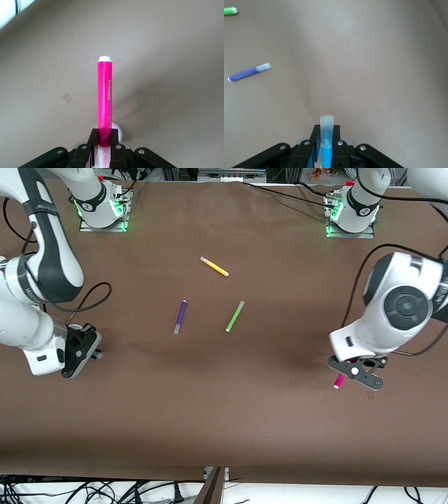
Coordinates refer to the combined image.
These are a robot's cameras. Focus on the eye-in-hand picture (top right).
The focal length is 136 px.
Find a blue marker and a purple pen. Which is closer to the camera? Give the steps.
Blue marker: at (326, 156), depth ≈ 14.5 cm
Purple pen: at (248, 73), depth ≈ 38.2 cm
Comparison: 14.5 < 38.2
Closer: blue marker
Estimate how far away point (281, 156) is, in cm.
10.2
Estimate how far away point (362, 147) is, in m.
0.109
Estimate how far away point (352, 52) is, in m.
0.357
